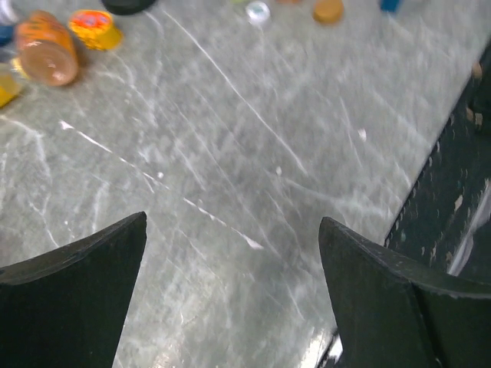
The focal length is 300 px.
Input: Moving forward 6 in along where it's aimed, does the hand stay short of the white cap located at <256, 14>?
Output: yep
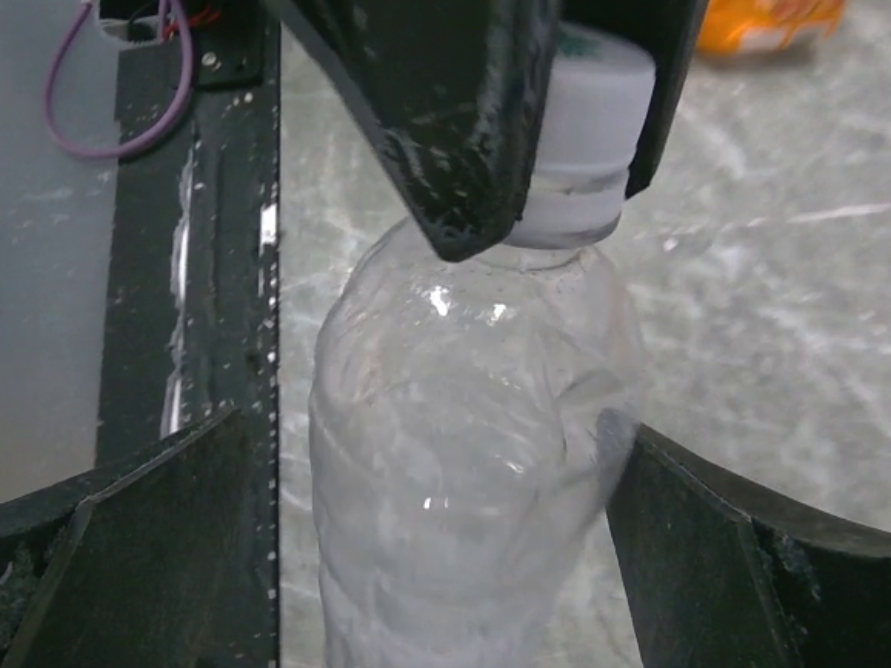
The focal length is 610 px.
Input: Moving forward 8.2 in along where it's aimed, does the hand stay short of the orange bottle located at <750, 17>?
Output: yep
